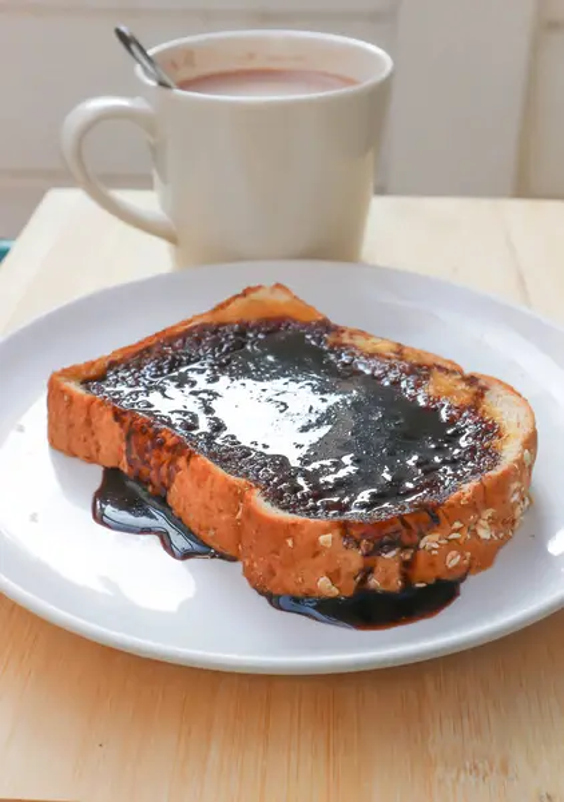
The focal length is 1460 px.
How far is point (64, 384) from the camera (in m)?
0.432
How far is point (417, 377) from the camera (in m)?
0.436
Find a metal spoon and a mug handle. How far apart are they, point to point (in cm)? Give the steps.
Metal spoon: pixel (143, 58), depth ≈ 51.7 cm
Mug handle: pixel (86, 177), depth ≈ 52.6 cm
Gap across the image ≈ 4.6 cm
Depth gap = 52.6 − 51.7 = 0.9 cm
Total distance = √(gap across the image² + depth gap²) = √(4.6² + 0.9²) = 4.7 cm
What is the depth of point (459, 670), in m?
0.372
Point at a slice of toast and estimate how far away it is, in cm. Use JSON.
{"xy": [277, 481], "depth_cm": 39.1}
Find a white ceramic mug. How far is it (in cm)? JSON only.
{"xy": [250, 149], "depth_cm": 50.0}
